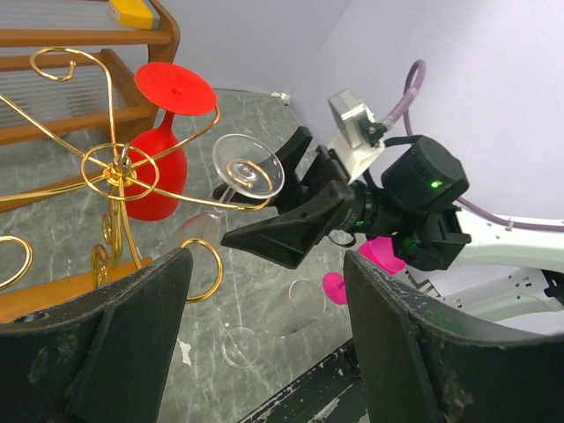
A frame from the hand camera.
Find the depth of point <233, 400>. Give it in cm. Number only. 51.6
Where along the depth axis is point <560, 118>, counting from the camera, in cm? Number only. 65.3
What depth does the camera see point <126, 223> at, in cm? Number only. 30.2
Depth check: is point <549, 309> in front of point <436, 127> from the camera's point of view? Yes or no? Yes
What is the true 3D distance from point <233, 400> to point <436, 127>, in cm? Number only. 72.8
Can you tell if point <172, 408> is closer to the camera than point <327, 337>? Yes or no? Yes
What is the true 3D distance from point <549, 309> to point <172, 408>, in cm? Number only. 54.5
